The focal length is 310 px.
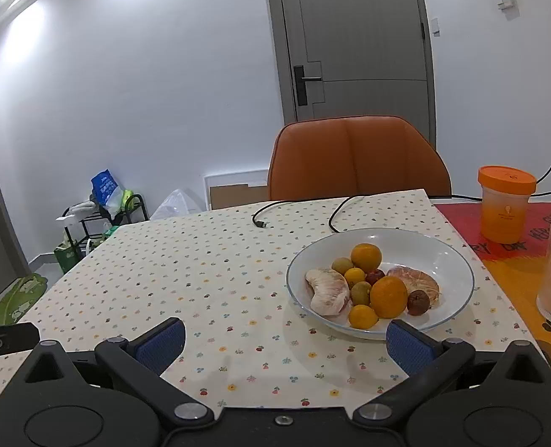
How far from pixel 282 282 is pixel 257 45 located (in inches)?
63.72

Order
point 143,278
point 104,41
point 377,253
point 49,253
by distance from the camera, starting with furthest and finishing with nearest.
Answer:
point 49,253, point 104,41, point 143,278, point 377,253

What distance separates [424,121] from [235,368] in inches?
71.05

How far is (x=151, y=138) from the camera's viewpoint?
1846mm

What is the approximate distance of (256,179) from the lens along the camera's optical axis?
186.2cm

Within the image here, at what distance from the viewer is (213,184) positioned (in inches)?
74.54

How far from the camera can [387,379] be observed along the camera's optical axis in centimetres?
23.5

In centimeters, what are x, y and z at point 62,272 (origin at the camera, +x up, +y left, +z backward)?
(-34.5, 164.3, -200.2)

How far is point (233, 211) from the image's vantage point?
66.9cm

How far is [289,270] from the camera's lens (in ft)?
1.150

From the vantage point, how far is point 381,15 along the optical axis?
1431 millimetres

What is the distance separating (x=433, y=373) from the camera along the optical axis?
6.5 cm

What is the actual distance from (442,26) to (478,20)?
39.1cm

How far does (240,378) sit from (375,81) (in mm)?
1741

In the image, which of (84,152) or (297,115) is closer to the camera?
(297,115)

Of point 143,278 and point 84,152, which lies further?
point 84,152

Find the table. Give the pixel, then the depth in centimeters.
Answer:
(208, 271), 45.0 centimeters

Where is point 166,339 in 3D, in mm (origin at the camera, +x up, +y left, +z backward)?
(-45, 43, -112)
